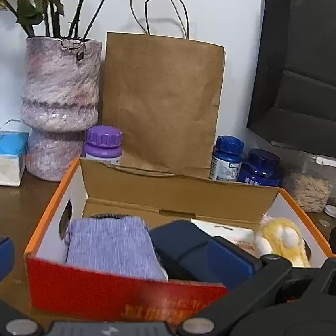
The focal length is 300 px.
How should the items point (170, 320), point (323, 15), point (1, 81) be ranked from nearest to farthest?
point (170, 320), point (323, 15), point (1, 81)

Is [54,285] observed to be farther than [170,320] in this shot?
No

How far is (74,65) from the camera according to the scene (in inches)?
16.18

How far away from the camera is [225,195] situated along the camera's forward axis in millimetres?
459

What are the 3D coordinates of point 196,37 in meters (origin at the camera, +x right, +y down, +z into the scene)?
(0.060, -0.240, 0.525)

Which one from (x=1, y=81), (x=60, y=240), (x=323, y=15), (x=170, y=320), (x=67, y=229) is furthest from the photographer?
(x=1, y=81)

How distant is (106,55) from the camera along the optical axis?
0.479 metres

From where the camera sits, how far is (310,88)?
1.528 ft

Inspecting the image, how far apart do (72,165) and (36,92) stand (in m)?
0.132

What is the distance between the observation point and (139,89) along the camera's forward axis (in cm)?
48.8

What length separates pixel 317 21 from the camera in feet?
1.413

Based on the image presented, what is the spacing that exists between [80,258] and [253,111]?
43.1cm

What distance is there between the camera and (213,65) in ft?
1.582

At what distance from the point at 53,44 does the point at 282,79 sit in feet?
1.187

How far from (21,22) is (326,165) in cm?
58.2

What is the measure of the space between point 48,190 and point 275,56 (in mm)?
446

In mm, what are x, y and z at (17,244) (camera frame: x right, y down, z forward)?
(-178, 94, 322)

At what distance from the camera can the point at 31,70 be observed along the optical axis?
40.7cm

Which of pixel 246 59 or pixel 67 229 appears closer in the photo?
pixel 67 229

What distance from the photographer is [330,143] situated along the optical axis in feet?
1.636

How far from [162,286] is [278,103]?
1.202ft

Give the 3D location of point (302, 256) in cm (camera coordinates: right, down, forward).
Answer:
(15.6, 9.8, 30.7)

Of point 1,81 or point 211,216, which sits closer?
point 211,216
